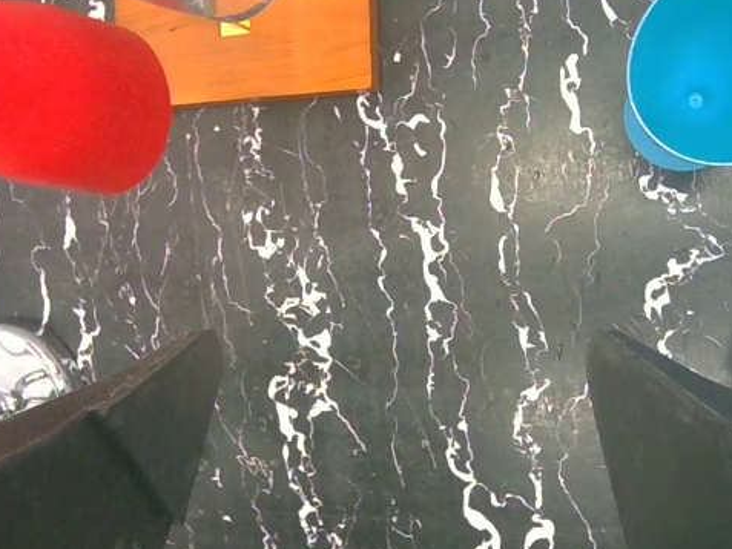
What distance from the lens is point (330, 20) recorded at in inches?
18.28

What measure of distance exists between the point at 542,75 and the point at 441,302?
17.2cm

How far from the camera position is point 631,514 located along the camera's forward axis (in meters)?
0.118

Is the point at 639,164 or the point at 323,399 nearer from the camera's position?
the point at 639,164

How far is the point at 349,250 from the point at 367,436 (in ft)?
0.463

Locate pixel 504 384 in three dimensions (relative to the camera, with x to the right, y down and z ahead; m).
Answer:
(0.098, 0.077, 0.467)

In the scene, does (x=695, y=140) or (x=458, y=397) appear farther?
(x=458, y=397)

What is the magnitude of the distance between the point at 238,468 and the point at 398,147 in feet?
0.947

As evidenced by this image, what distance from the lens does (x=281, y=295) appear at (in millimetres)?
522

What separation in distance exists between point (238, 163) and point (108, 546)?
0.449 m

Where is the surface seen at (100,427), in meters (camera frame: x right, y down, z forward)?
(-0.037, 0.021, 0.096)

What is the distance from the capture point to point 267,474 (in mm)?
543

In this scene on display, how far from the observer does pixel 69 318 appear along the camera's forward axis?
0.598m

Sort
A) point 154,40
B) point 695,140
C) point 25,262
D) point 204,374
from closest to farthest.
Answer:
point 204,374, point 695,140, point 154,40, point 25,262

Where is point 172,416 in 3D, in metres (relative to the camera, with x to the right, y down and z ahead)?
(-0.035, 0.026, 0.123)

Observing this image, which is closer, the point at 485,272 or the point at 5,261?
the point at 485,272

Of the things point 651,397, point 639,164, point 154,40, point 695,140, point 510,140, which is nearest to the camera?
point 651,397

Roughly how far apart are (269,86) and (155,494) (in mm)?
412

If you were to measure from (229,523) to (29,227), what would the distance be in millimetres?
311

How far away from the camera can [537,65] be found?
1.433ft

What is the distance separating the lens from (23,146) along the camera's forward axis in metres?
0.277

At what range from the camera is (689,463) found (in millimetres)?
92

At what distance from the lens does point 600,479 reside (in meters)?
0.449
